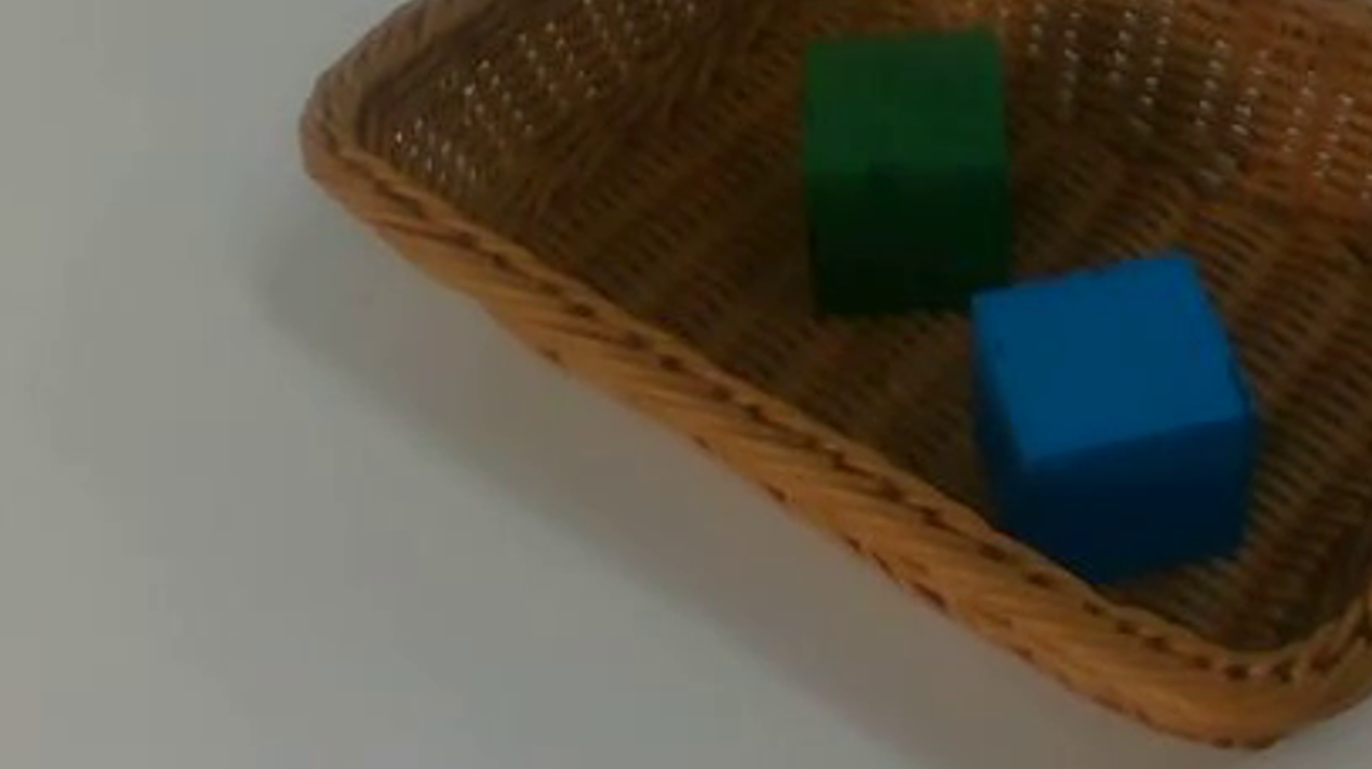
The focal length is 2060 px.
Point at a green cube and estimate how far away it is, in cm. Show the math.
Position in the image: (905, 170)
Edge pixels: (898, 36), (913, 312)
Span in the image = sqrt((913 - 898)^2 + (312 - 36)^2) = 276 px
Physical span ≈ 6.8 cm
Depth = focal length * physical span / span in the image = 2060 * 6.8 / 276 = 50.8 cm
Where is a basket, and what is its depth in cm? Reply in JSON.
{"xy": [655, 362], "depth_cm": 44.5}
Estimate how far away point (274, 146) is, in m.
0.590
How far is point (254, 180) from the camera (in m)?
0.581
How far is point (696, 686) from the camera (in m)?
0.465
